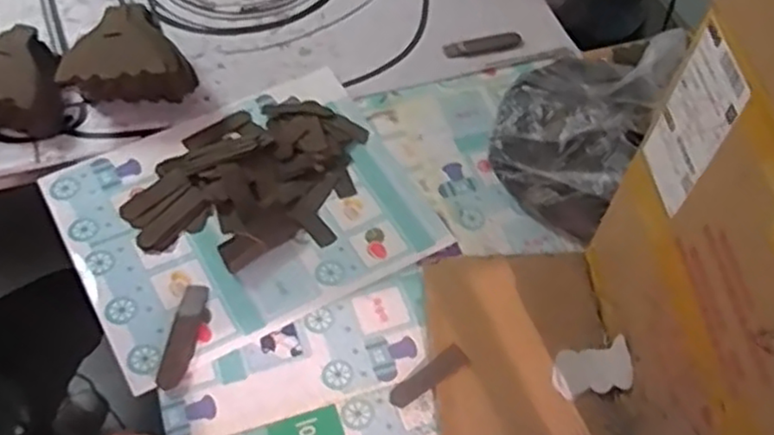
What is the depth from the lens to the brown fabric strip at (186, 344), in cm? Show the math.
Edges: (204, 285), (162, 390)
True size parallel to the image plane: about 13.8 cm
Apparent size = sqrt((204 - 162)^2 + (390 - 285)^2) = 113 px
Focal length: about 680 px
Distance from the camera = focal length * true size / apparent size = 680 * 13.8 / 113 = 83.0 cm
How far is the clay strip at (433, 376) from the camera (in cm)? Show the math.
Edges: (391, 403), (463, 351)
True size parallel to the image plane: about 10.8 cm
Apparent size = sqrt((463 - 391)^2 + (403 - 351)^2) = 89 px
Distance from the camera = focal length * true size / apparent size = 680 * 10.8 / 89 = 82.5 cm
